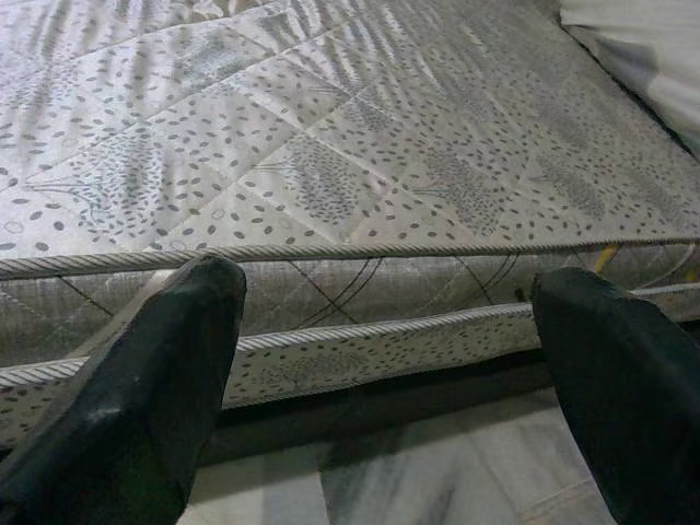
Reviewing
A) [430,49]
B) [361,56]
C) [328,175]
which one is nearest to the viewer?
[328,175]

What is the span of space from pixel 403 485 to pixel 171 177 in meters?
0.575

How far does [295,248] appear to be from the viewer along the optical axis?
0.338 metres

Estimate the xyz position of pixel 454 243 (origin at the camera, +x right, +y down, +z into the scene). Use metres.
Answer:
(0.091, -0.012, 0.389)

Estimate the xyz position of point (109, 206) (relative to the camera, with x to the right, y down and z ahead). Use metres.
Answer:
(-0.169, -0.036, 0.313)

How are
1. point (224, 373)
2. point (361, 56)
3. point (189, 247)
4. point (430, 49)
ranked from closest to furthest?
point (224, 373) → point (189, 247) → point (361, 56) → point (430, 49)

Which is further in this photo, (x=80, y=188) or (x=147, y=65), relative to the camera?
(x=147, y=65)

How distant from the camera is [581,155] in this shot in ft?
1.892

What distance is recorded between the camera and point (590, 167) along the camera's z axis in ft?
1.851

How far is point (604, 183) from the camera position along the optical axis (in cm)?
54.9

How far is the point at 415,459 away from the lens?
28.00 inches

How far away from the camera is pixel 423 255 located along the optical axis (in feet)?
1.240

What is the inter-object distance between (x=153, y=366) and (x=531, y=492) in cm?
84.3

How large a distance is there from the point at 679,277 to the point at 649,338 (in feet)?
1.997

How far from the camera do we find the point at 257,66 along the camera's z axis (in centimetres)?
47.8

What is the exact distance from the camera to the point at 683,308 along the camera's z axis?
657mm

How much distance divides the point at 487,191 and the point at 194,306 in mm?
426

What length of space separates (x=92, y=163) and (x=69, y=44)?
0.533 ft

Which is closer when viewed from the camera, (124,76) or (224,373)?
(224,373)

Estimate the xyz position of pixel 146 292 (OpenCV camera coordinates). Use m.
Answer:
(-0.134, 0.023, 0.294)

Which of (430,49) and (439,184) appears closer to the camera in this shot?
(439,184)

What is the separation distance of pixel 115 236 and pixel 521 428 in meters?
0.759

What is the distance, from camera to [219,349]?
8.5cm
